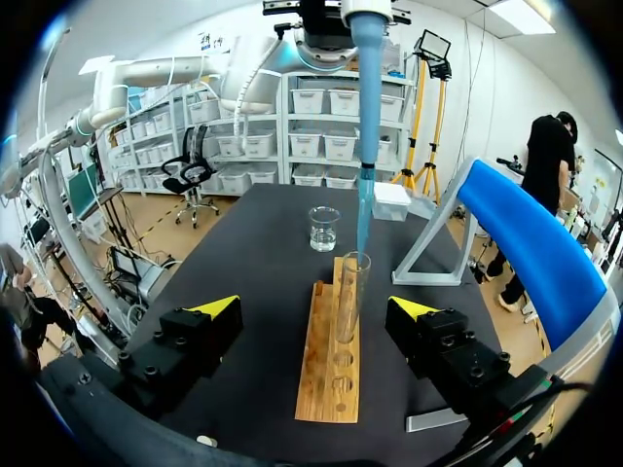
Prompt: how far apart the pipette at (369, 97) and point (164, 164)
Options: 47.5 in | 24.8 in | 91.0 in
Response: 91.0 in

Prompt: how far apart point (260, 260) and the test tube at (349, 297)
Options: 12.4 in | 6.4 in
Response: 12.4 in

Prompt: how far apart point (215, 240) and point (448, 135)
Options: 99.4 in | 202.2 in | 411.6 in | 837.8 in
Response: 99.4 in

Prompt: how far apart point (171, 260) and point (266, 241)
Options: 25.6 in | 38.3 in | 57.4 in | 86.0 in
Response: 57.4 in

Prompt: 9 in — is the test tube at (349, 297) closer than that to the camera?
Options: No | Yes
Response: Yes

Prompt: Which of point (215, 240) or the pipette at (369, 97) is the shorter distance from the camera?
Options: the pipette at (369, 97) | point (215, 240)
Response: the pipette at (369, 97)

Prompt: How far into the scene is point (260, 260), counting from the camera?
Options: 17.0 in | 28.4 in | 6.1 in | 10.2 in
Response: 17.0 in

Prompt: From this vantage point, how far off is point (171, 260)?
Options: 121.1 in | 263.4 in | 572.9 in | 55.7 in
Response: 55.7 in

